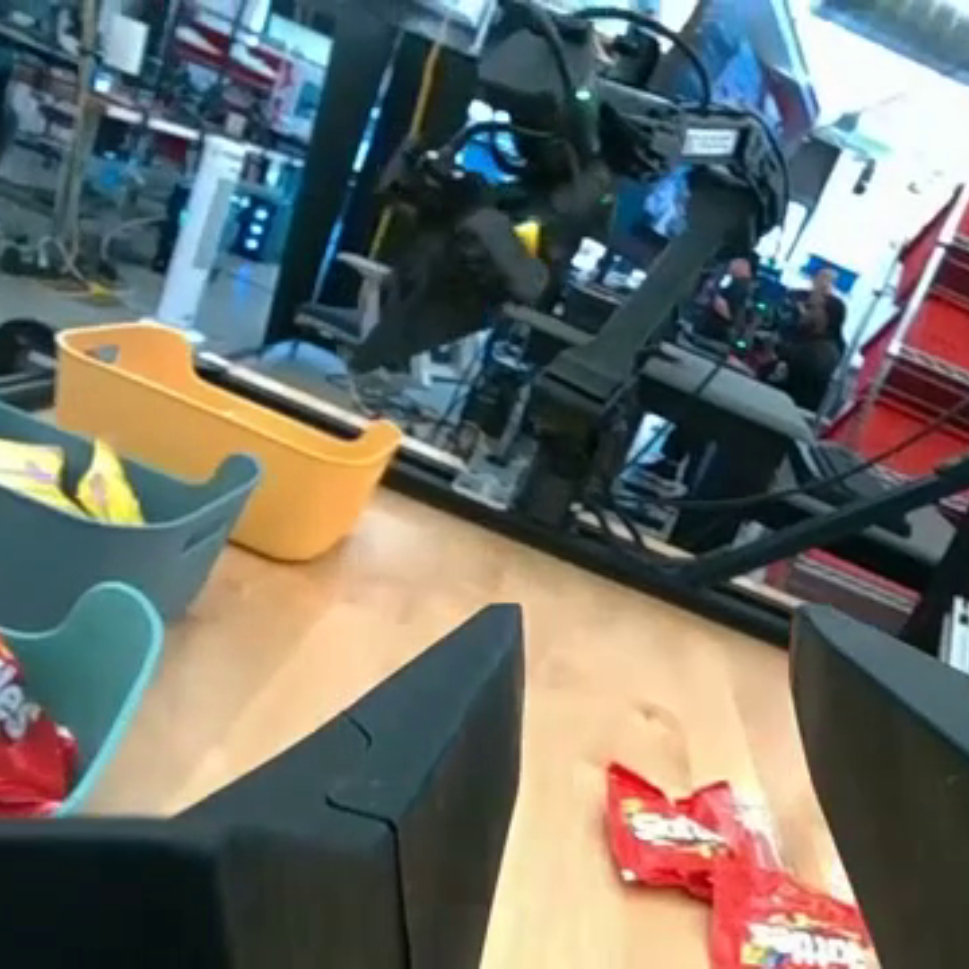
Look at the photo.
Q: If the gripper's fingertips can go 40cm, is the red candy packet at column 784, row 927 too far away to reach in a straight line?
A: No.
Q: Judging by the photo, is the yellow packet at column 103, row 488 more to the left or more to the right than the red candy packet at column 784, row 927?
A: left
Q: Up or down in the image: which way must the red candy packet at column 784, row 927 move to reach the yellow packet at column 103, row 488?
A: up
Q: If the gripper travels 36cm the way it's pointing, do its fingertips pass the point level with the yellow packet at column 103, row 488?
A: Yes.
